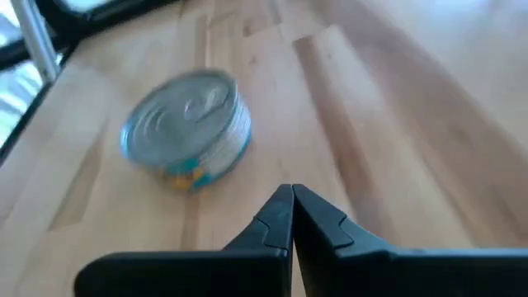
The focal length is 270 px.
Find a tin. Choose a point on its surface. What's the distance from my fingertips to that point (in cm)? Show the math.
Where the fingertips would meet: at (295, 194), depth ≈ 10.9 cm
Tin: at (186, 132), depth ≈ 17.9 cm
Ahead = object depth − fingertip depth = 17.9 − 10.9 = 7.0 cm
Right of the fingertips ≈ -6.6 cm
Down from the fingertips ≈ -3.0 cm
Distance = √(ahead² + right² + down²) = √(7.0² + (-6.6)² + (-3.0)²) = 10.1 cm
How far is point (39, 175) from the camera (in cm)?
24.0
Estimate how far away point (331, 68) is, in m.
0.207
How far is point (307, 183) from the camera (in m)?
0.154
